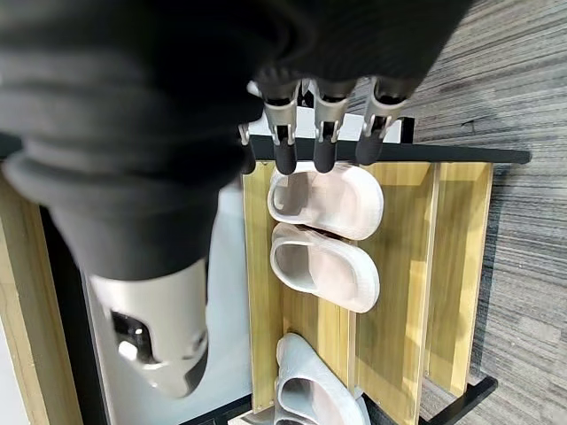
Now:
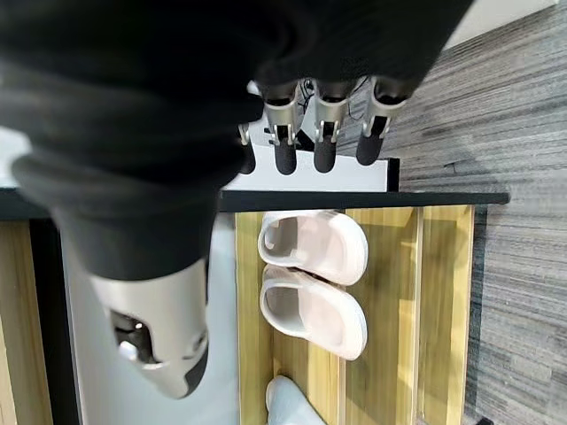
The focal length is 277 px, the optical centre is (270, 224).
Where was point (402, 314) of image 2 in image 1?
[413, 274]
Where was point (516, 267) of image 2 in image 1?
[533, 229]
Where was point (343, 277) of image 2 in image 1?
[355, 232]
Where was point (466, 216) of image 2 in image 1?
[483, 177]
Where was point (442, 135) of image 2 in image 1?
[461, 90]
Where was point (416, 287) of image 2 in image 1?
[429, 248]
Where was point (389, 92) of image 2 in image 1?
on the gripper
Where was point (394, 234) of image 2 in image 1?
[408, 193]
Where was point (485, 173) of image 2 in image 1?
[506, 130]
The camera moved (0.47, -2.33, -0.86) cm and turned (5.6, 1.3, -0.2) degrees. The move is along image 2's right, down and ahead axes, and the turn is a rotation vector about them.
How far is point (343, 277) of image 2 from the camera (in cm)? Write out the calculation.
Match in image 1: (355, 232)
Lens distortion: small
Corrected for the turn = (355, 232) rotated by (-5.6, -1.3, 0.2) degrees = (349, 259)
Parallax in y = 259 - 277 = -18 px
Pixels from centre = 259 - 224 = 35 px
Depth = (focal length * move down - pixels from centre * move ahead) / parallax = (277 * (-2.33) - 35 * (-0.86)) / (-18) = (-645.41 - (-30.1)) / (-18) = -615.31 / (-18) = 34.2 cm
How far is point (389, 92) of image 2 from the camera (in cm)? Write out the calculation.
Match in image 1: it moves with the camera, so can't triangulate
Estimated depth: about 10.9 cm
